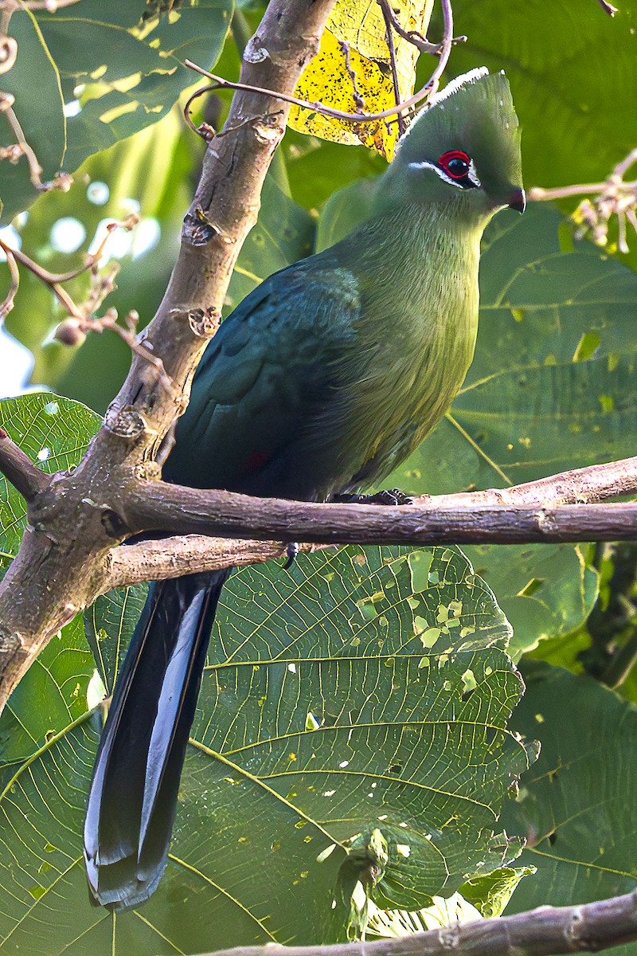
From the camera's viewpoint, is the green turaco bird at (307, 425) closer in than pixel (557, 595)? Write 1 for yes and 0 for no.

1

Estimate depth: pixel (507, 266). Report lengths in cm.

approximately 87.3 cm

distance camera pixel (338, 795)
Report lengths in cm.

approximately 70.6 cm

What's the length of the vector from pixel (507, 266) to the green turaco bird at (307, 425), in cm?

approximately 25.7 cm

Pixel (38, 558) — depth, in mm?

approximately 512 mm

